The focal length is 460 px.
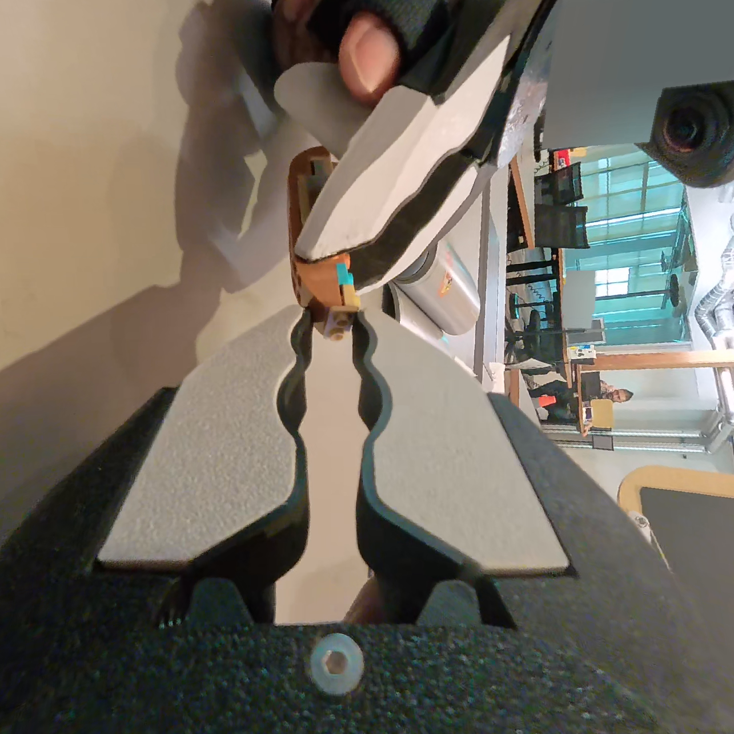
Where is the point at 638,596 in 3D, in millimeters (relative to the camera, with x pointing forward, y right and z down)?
(65, 35, 30)

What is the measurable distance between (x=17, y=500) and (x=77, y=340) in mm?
42

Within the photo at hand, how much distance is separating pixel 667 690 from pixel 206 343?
0.15 m

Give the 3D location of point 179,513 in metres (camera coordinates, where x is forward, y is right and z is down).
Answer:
(0.068, -0.029, 0.022)

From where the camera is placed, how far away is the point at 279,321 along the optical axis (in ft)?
0.38

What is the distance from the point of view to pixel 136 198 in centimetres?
13.7

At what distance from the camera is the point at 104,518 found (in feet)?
0.22

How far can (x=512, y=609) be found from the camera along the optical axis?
62 mm

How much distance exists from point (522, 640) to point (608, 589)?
1.8 centimetres

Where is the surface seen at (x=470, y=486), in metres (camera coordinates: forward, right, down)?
(0.077, 0.016, 0.019)

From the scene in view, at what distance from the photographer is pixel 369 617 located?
0.718ft

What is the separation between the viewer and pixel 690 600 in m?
0.51

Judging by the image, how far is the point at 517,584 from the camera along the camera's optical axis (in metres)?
0.07

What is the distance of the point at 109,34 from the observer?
0.13 metres

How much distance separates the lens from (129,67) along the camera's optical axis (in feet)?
0.45
